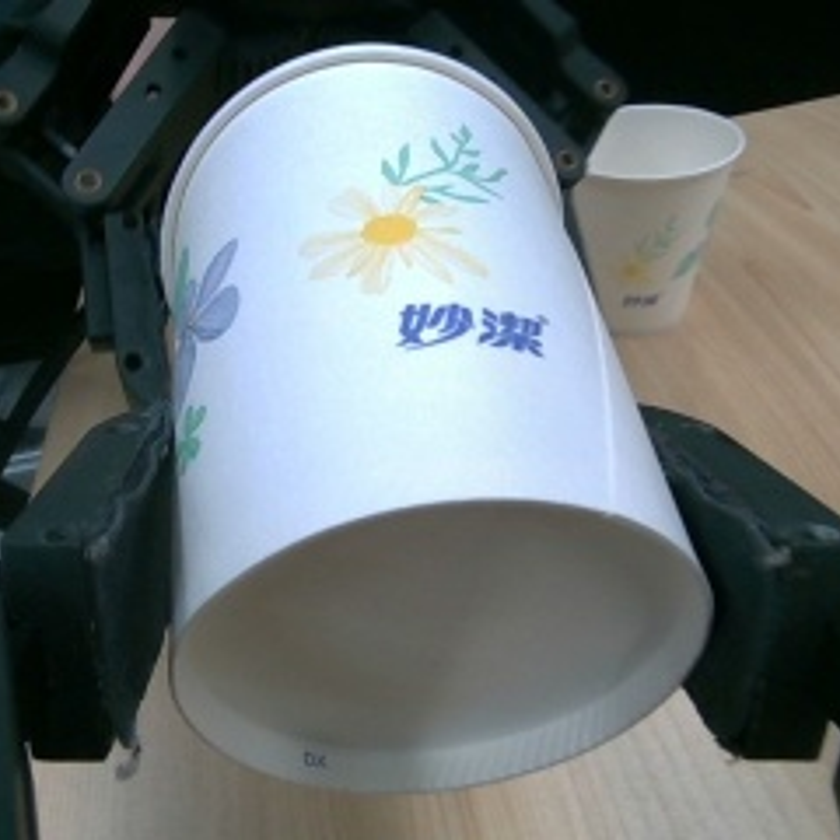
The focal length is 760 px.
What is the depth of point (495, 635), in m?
0.074
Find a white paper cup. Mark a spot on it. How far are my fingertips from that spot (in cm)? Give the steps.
Where the fingertips would meet: pixel (394, 477), depth ≈ 11.2 cm
White paper cup: pixel (446, 600), depth ≈ 7.0 cm
Ahead = object depth − fingertip depth = 7.0 − 11.2 = -4.2 cm
Right of the fingertips ≈ 0.1 cm
Down from the fingertips ≈ 0.8 cm
Distance = √(ahead² + right² + down²) = √((-4.2)² + 0.1² + 0.8²) = 4.3 cm
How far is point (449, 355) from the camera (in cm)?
7.0
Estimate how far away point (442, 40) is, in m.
0.164
